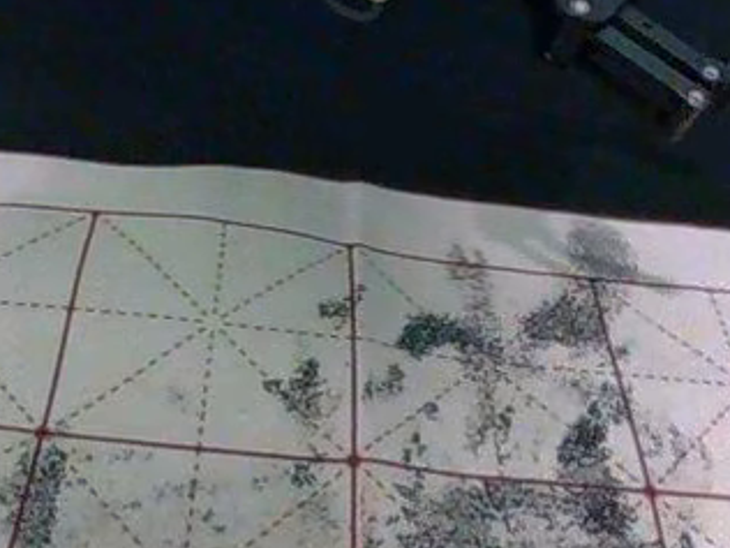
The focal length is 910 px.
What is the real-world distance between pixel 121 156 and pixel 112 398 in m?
0.126

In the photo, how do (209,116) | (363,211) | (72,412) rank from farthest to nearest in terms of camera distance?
(209,116) > (363,211) > (72,412)

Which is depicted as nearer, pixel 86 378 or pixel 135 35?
pixel 86 378

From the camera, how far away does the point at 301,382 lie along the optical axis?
306 mm

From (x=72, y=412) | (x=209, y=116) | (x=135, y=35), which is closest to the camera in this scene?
(x=72, y=412)

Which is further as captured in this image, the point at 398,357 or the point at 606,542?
the point at 398,357

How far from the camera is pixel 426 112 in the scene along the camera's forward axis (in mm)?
433

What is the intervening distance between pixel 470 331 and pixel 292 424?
0.081 meters

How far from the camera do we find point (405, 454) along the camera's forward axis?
0.962ft

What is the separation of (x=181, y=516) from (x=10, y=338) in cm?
8.9

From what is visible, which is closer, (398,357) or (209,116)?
(398,357)

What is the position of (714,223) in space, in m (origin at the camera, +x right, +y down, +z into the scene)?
(0.151, -0.021, 0.412)

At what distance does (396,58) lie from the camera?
46.2 cm

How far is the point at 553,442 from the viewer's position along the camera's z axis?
308mm

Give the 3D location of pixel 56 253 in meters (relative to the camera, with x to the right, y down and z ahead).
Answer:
(-0.114, -0.008, 0.328)

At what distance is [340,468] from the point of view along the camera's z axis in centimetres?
28.4

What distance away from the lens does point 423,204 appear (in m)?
0.386

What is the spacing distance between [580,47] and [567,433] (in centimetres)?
12.5

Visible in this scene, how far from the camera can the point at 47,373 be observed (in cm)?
29.0

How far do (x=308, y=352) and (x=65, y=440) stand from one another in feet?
0.288

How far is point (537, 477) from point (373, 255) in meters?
0.109

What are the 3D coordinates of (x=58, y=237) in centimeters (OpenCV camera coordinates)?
(-11.5, -1.4, 33.4)

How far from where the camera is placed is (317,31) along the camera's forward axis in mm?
469
